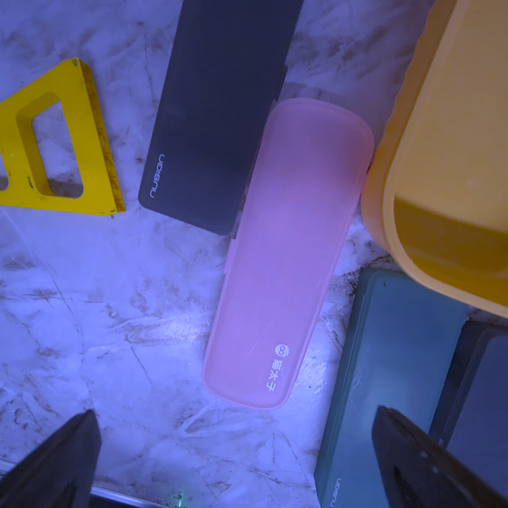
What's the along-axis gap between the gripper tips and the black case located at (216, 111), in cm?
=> 13.9
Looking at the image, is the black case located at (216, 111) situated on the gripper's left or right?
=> left
